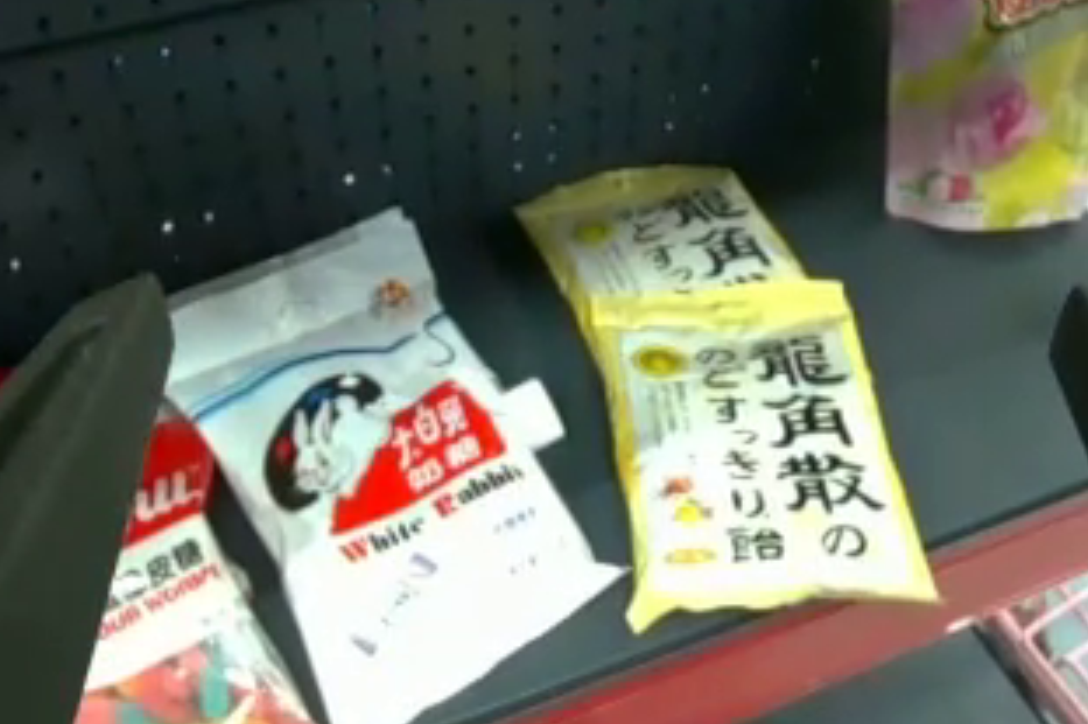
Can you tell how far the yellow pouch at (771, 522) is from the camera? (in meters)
0.495

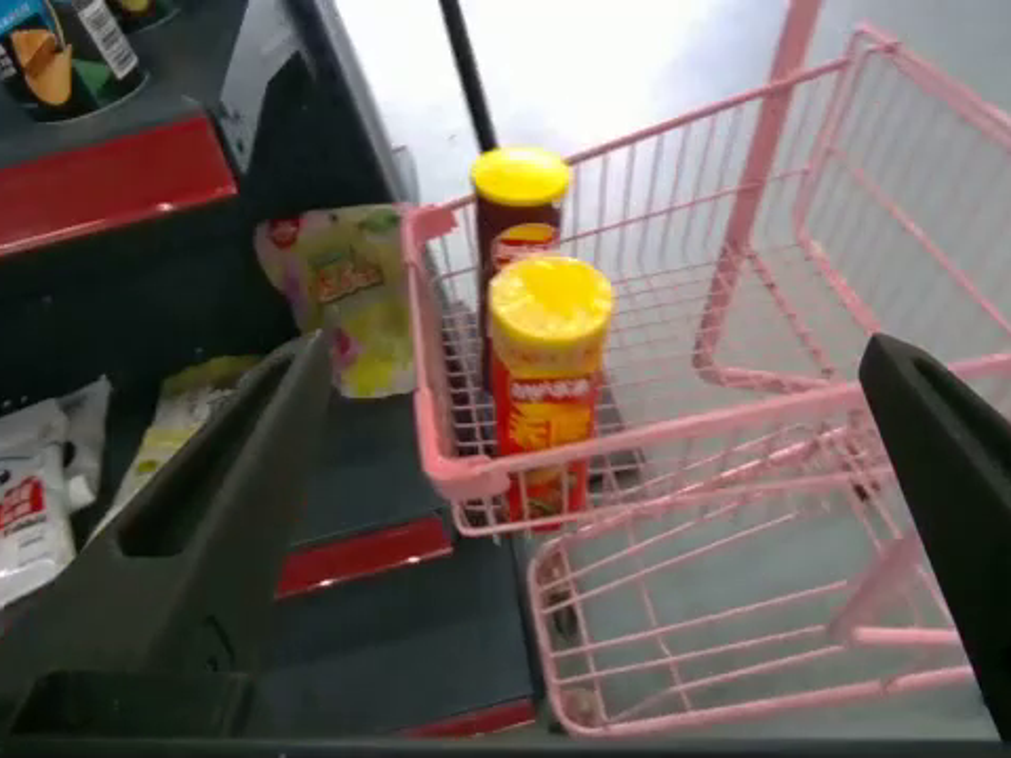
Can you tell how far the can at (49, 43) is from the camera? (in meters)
0.339

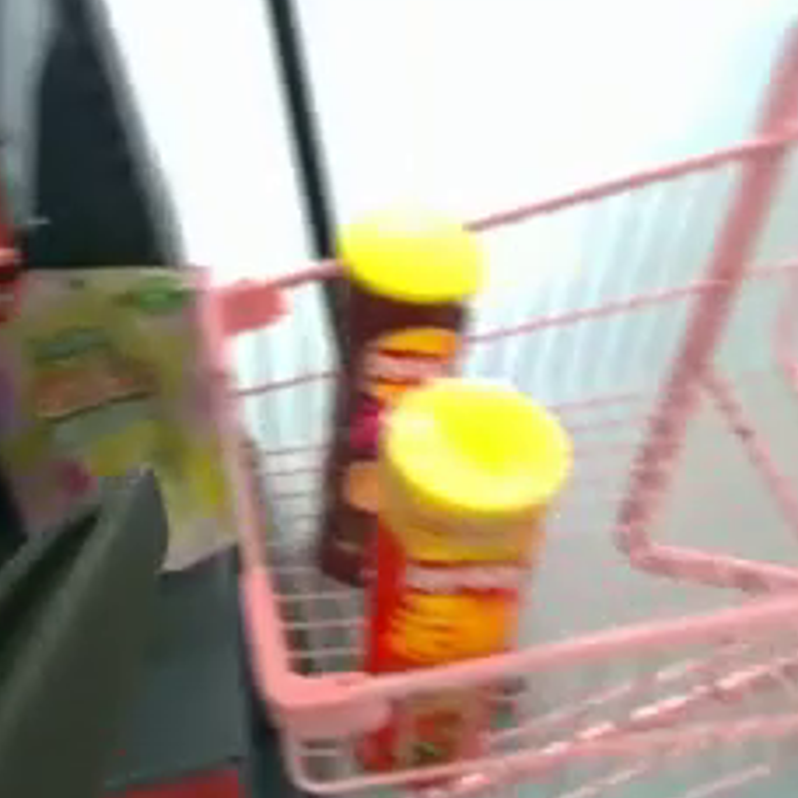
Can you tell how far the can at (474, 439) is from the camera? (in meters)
0.433

